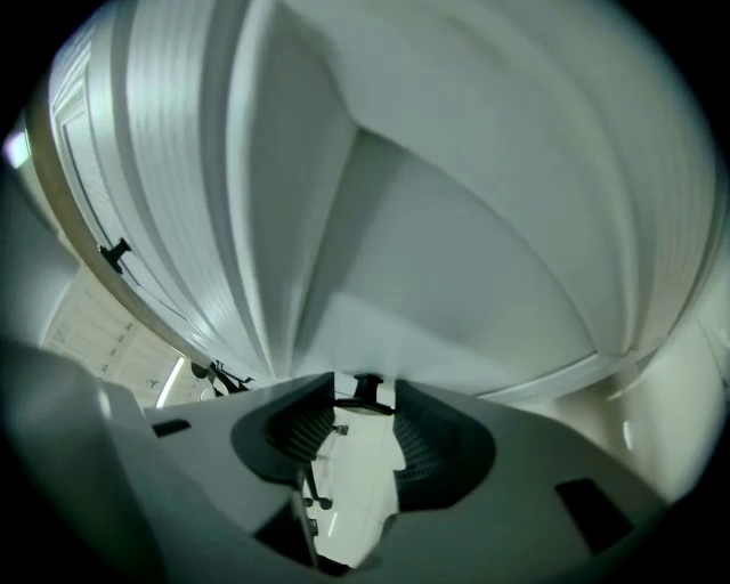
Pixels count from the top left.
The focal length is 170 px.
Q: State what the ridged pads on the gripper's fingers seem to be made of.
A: They seem to be made of black rubber or a similar soft plastic.
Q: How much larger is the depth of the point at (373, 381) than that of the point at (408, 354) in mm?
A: About 41 millimetres.
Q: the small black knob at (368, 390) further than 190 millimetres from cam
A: nope
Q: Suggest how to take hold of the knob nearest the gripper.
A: Close both fingers around its sides.
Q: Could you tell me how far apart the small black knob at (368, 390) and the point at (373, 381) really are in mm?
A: Straight line: 7 millimetres.
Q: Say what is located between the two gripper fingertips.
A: a black knob
